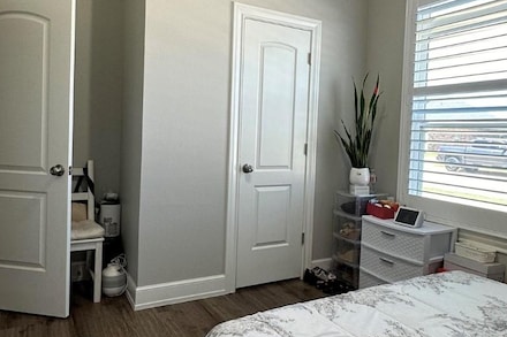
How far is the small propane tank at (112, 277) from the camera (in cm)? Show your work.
Endpoints: (114, 258), (114, 297)
Actual size ≈ 27.7 cm
Size in pixels = 297 - 258 = 39 px
Focal length ≈ 390 px
Depth = focal length * actual size / size in pixels = 390 * 27.7 / 39 = 277.0 cm
